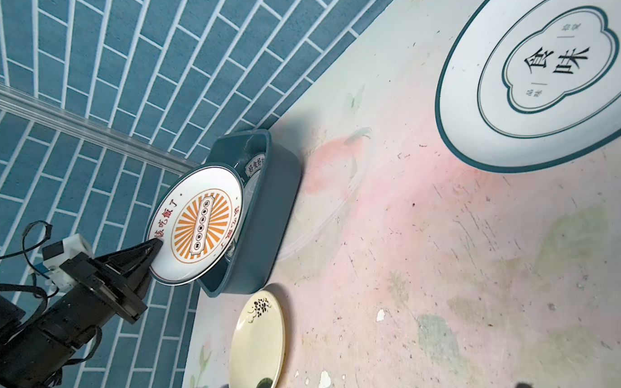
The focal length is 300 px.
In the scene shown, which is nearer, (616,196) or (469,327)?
(616,196)

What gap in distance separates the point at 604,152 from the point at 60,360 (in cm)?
55.0

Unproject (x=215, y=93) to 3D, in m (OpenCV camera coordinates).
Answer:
(-0.186, -0.186, 0.678)

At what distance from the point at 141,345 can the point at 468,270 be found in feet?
2.393

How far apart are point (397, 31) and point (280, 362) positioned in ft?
1.413

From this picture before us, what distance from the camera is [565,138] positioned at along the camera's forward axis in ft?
0.639

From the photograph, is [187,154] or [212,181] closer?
[212,181]

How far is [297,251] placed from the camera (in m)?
0.443

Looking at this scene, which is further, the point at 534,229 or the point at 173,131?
the point at 173,131

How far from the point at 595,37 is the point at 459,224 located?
15.8 centimetres

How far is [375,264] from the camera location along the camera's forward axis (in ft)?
1.014

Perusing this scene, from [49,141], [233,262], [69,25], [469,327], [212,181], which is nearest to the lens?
[469,327]

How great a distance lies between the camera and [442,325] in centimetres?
22.5

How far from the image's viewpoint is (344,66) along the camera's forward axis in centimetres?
50.6

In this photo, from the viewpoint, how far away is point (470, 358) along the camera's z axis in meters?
0.199

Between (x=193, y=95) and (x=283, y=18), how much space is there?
265mm

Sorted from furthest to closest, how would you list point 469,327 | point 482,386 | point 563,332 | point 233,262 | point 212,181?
point 212,181, point 233,262, point 469,327, point 482,386, point 563,332

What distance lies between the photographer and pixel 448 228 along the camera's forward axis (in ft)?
0.823

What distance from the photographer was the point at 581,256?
167 mm

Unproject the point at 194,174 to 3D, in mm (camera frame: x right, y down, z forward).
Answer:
(-176, -24, 513)

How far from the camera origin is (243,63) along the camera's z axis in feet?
2.001

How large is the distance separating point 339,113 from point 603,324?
1.269ft

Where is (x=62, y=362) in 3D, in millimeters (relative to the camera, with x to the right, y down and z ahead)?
(-280, 182, 376)
